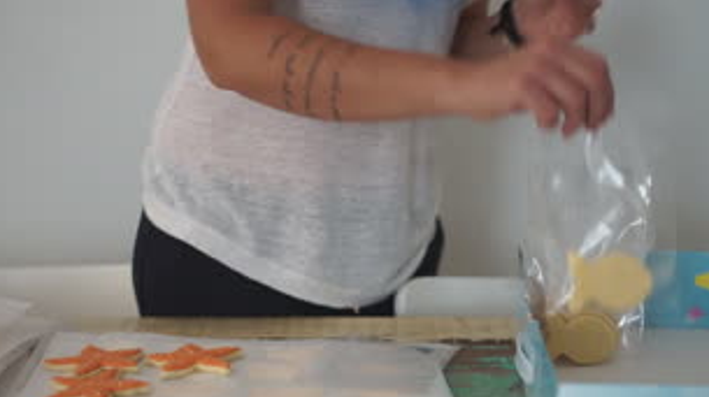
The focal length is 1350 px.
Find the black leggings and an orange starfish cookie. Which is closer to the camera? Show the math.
Black leggings: at (226, 286), depth ≈ 138.3 cm
Orange starfish cookie: at (94, 388), depth ≈ 114.6 cm
Compare the depths: 114.6 < 138.3
Closer to the camera: orange starfish cookie
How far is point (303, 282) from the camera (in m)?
1.378
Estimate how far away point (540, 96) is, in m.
1.019
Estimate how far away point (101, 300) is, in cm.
155.0
